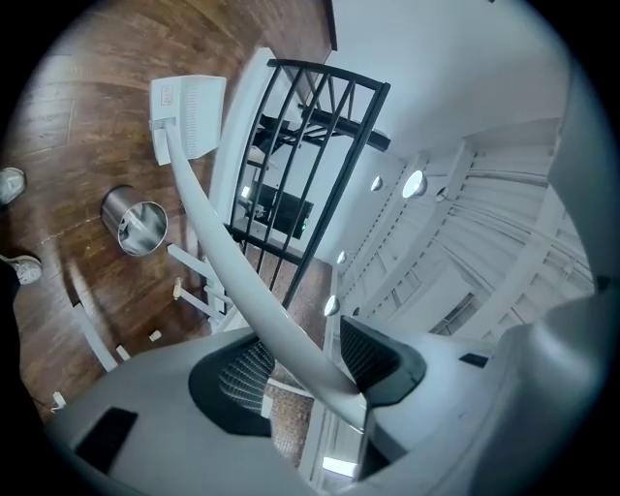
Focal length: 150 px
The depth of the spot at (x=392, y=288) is 2.94 m.
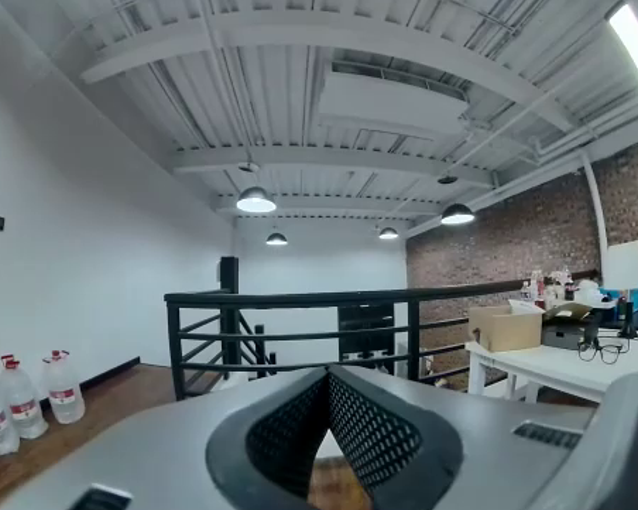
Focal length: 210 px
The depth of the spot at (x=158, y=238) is 2.59 m.
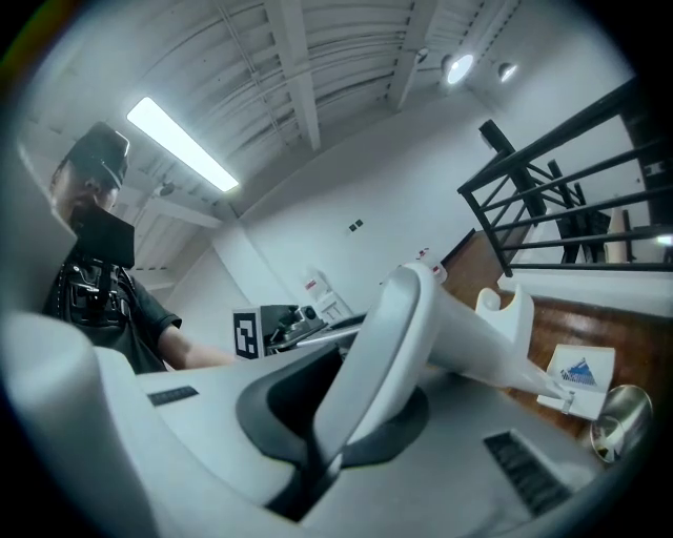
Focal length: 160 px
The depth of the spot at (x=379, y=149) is 2.22 m.
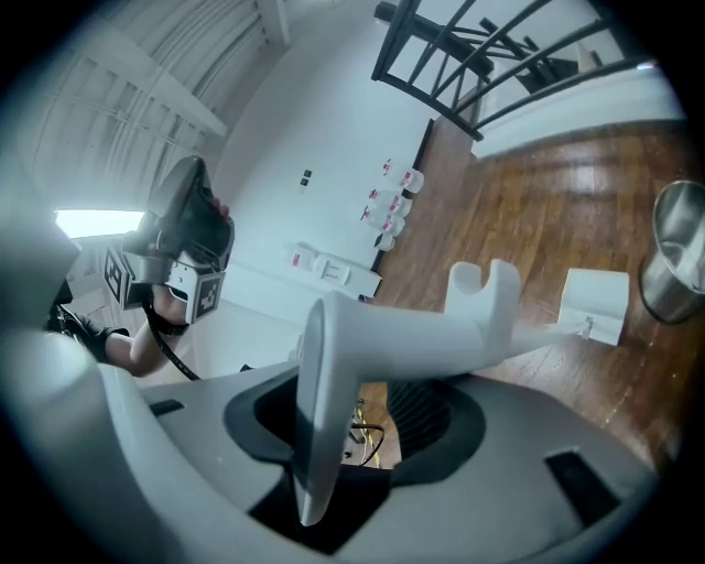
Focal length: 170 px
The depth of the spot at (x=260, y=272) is 2.12 m.
